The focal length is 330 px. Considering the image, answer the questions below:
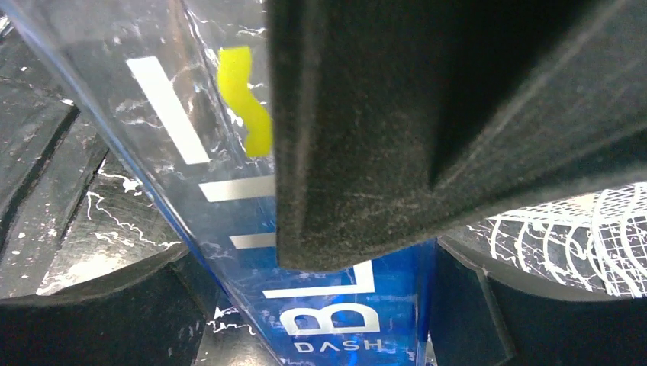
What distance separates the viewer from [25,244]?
0.211m

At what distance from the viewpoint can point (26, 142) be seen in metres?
0.230

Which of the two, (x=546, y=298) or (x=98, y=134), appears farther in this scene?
(x=98, y=134)

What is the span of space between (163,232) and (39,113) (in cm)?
12.5

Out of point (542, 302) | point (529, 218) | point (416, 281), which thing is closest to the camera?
point (542, 302)

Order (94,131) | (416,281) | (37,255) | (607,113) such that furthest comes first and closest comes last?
(94,131), (37,255), (416,281), (607,113)

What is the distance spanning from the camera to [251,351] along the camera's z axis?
239 millimetres

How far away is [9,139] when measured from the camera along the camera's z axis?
0.226 m

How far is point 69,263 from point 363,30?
259 millimetres

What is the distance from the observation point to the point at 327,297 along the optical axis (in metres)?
0.086

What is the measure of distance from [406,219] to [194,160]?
3.9cm

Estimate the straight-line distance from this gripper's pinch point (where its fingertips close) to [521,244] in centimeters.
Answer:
32.4

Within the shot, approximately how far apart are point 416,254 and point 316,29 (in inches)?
2.26

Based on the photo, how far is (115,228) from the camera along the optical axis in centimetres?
23.2

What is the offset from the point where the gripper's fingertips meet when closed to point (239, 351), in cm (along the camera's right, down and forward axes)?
(-5.9, 9.9, 8.6)

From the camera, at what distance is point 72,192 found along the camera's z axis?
9.04 inches

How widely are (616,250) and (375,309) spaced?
49.8 centimetres

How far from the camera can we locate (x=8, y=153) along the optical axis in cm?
22.4

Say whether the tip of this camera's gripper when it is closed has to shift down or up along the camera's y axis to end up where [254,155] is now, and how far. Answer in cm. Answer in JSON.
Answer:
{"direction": "up", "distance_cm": 2.5}

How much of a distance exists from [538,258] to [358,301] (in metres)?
0.381

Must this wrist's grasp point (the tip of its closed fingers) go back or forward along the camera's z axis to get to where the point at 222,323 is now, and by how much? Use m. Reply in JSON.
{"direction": "forward", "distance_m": 0.088}

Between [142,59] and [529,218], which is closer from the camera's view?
[142,59]

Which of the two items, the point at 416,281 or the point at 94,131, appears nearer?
the point at 416,281

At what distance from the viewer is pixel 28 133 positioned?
0.232 m

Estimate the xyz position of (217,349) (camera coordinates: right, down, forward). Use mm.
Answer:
(-75, 115, 231)

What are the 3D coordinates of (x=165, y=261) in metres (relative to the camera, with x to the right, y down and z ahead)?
(-0.046, 0.022, 0.095)

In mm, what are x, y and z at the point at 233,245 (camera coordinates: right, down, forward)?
(-21, 14, 77)
